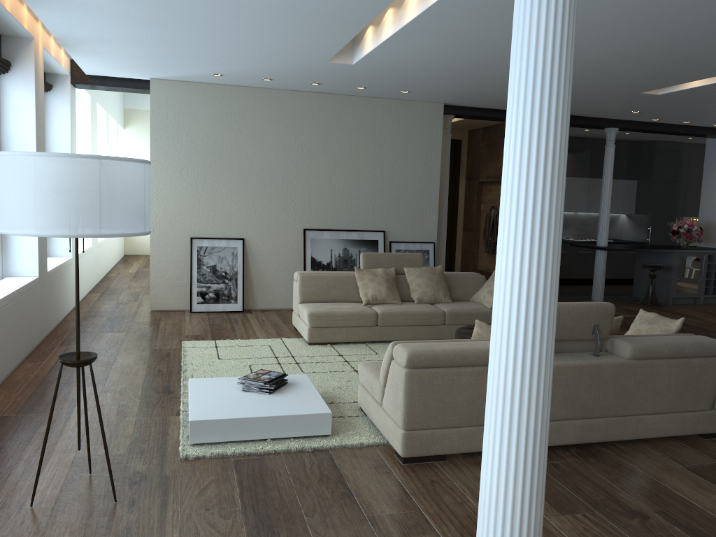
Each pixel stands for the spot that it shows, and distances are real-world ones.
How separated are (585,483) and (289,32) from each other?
13.9 ft

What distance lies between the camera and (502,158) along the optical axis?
429 inches

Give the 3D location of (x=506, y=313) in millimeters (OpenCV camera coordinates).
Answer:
(396, 120, 1654)

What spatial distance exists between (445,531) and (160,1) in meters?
4.14

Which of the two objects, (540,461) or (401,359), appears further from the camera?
(401,359)

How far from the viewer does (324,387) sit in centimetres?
510

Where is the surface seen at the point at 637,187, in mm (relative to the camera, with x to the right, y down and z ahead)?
(5921, -1712, 13143)

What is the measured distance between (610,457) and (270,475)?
2.15m

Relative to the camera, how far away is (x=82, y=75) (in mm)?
7904

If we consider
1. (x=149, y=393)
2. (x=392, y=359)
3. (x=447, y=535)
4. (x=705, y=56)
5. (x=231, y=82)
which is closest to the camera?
(x=447, y=535)

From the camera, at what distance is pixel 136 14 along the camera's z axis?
198 inches

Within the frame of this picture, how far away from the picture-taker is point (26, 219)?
8.94ft

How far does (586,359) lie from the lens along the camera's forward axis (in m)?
4.05

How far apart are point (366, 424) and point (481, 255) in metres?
8.03

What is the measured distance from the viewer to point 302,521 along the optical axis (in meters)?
3.03

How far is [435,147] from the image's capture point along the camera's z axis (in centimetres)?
899

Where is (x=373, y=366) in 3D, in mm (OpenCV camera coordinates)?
(113, 702, 4460)

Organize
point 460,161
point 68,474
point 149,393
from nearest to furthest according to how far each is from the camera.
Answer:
point 68,474 → point 149,393 → point 460,161

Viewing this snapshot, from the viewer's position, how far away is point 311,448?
3.89m

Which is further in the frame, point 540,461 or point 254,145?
point 254,145

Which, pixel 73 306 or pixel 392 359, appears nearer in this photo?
pixel 392 359

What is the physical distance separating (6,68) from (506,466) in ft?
20.1

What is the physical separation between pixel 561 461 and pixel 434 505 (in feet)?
3.52
